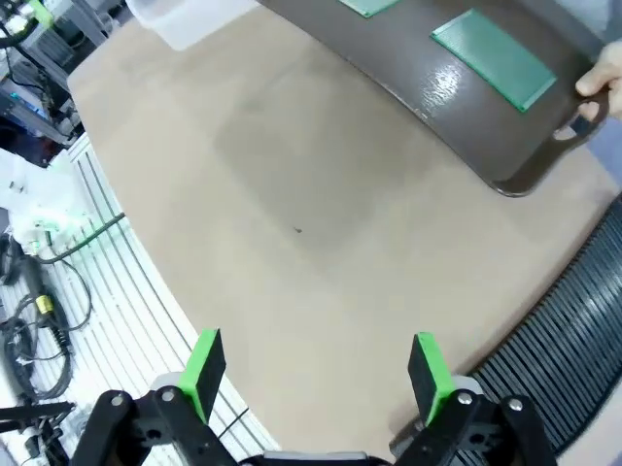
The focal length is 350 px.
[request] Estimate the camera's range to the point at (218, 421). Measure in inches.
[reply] 20.9 inches.
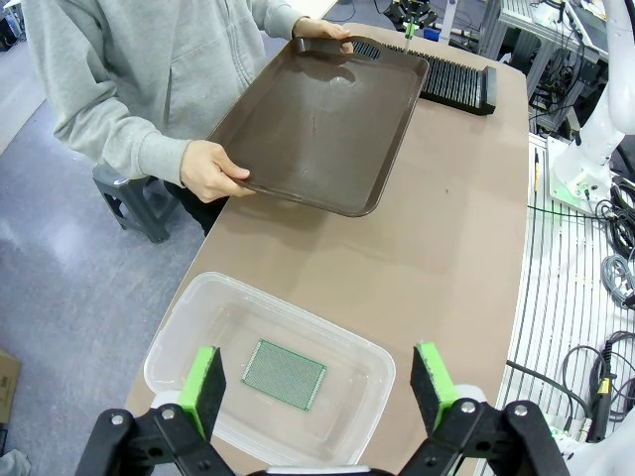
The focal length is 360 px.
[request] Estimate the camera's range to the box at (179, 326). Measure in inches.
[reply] 19.7 inches.
